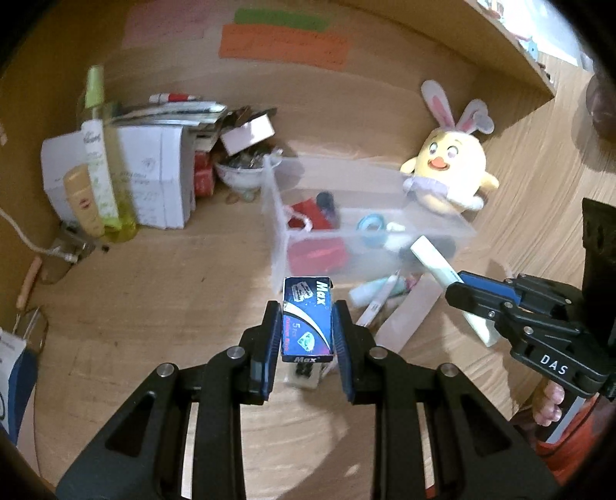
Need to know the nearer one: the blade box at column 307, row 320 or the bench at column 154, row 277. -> Closer: the blade box
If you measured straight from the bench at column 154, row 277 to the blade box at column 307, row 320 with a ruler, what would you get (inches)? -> Just about 7.4 in.
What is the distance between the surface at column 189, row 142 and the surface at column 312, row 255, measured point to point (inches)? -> Somewhere around 7.7 in.
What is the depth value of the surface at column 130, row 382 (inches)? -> Close to 5.1 in.
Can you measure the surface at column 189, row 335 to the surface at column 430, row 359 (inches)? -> approx 9.1 in
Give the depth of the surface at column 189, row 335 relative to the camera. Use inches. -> Looks like 7.1 in.
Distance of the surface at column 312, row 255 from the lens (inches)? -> The surface at column 312, row 255 sits about 8.2 in away.
